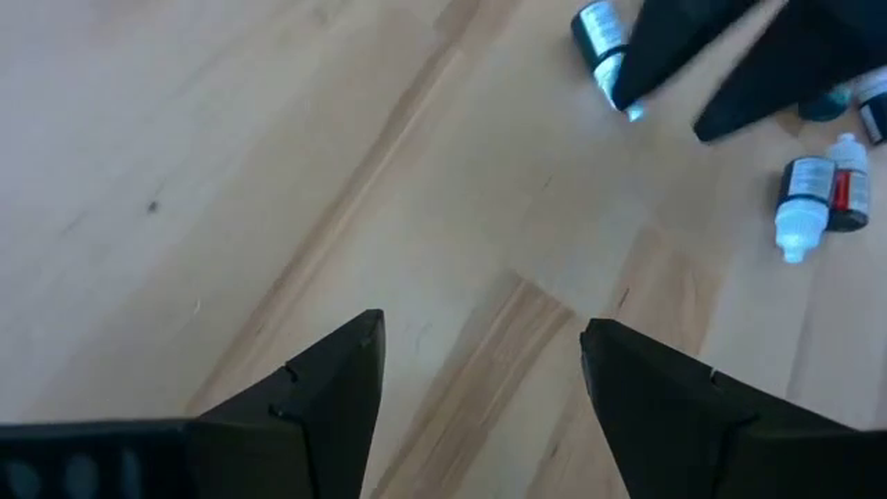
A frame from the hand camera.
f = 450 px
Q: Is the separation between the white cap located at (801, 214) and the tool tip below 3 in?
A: no
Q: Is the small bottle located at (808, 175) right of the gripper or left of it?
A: right
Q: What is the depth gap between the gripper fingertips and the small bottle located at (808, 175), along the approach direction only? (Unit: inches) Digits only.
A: 3.7
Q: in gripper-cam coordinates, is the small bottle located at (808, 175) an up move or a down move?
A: up
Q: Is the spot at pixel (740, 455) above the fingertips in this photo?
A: no
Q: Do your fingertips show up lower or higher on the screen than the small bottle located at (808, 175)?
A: lower
